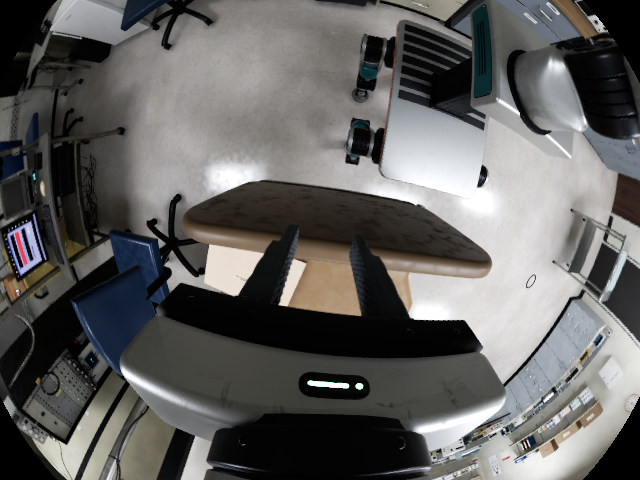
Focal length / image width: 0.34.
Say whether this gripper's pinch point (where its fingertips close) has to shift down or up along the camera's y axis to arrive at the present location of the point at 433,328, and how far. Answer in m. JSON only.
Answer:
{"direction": "down", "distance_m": 0.035}

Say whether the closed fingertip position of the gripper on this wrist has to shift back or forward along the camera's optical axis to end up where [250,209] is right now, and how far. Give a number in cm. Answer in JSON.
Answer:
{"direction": "forward", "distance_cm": 11.3}

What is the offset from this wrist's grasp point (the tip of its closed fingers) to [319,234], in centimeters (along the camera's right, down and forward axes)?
(-0.5, -0.8, 5.6)

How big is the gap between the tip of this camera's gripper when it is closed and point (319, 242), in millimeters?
40

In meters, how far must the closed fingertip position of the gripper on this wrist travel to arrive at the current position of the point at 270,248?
0.07

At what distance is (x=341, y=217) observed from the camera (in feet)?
1.13

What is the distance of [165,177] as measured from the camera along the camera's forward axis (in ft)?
4.27

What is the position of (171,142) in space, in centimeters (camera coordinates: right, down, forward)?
(-108.9, -71.5, 119.7)

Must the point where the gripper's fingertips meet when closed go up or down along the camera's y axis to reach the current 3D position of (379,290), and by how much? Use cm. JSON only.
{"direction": "down", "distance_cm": 2.7}

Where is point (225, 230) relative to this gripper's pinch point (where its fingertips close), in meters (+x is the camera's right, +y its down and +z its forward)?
(-0.120, -0.013, 0.037)

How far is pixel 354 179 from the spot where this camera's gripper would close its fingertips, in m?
1.17

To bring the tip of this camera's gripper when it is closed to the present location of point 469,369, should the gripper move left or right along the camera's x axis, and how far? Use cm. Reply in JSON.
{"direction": "right", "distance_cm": 4.7}

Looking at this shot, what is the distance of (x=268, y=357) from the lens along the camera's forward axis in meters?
0.05

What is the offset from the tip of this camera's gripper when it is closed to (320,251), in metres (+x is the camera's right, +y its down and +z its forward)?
(-0.004, 0.012, 0.039)

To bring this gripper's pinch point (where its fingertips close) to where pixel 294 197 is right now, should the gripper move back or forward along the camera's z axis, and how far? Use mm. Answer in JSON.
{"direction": "forward", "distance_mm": 225}

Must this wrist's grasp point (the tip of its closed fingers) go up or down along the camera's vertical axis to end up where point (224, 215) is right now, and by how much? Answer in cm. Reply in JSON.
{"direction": "up", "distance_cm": 3.6}

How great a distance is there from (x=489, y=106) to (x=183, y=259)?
5.950 ft

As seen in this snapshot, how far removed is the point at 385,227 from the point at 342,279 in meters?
0.34

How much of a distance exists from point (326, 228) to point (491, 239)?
1.82 metres

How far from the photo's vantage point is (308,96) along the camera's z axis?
1094mm
